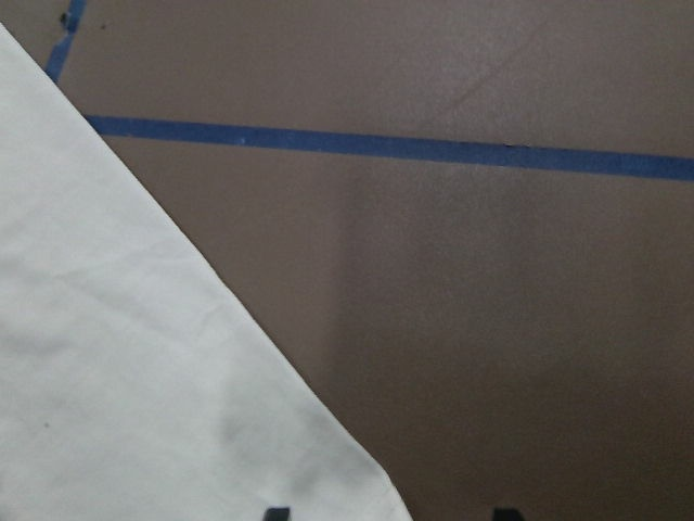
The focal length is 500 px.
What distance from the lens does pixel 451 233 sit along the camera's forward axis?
204 millimetres

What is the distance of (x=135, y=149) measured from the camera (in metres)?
0.236

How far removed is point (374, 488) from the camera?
181mm

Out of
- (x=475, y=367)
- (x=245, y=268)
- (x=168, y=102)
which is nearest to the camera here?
(x=475, y=367)

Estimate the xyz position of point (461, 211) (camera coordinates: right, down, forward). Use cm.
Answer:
(4.6, -2.0, 20.6)

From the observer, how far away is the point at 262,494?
0.185 m

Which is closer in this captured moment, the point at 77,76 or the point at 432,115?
the point at 432,115

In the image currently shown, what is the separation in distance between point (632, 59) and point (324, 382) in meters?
0.188

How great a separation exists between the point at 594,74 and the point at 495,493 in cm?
17.4

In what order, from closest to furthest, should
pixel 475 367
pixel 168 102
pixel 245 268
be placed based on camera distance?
pixel 475 367, pixel 245 268, pixel 168 102

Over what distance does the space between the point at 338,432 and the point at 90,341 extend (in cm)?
11.2

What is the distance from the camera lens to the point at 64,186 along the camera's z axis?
0.234 metres

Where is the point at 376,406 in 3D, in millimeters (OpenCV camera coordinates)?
(11, 56, 189)

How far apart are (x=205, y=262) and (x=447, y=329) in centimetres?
10.5

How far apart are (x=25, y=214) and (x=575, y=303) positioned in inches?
9.59

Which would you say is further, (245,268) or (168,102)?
(168,102)

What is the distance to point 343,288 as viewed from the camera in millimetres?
204

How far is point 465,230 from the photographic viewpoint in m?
0.203

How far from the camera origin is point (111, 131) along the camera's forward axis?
0.241 meters

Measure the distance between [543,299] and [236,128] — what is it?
152 millimetres

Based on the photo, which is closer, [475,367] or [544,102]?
[475,367]

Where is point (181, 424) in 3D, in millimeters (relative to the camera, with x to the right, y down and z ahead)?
(-65, 65, 197)

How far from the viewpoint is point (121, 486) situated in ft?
0.634
